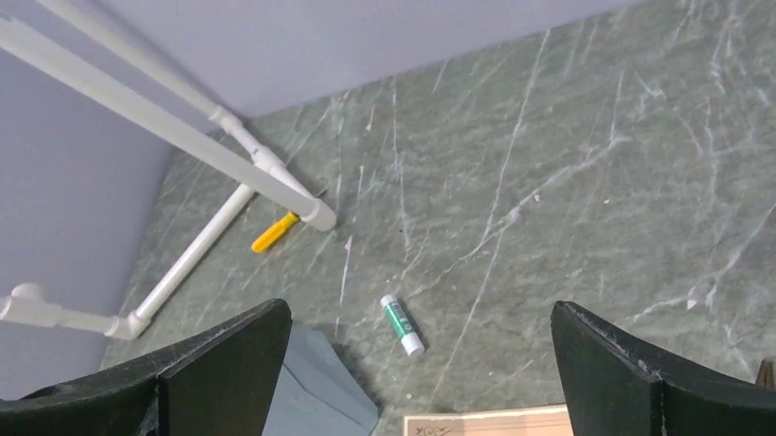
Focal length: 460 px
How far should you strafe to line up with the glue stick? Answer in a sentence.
That's 3.1 centimeters left.
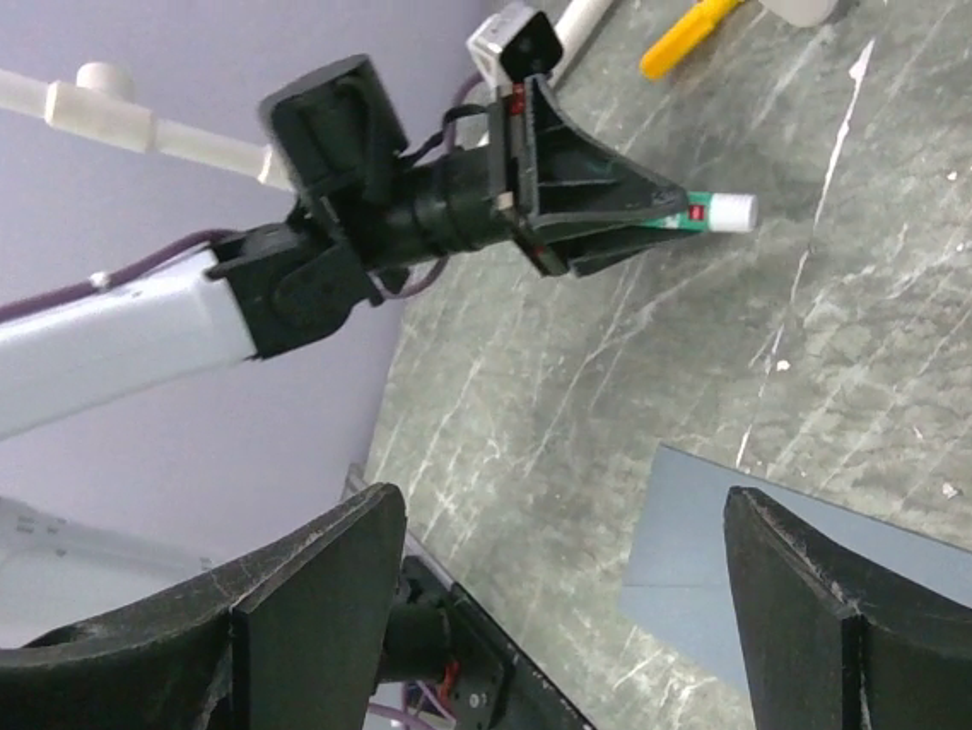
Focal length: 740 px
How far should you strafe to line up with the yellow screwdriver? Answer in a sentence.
That's 4.7 centimeters right.
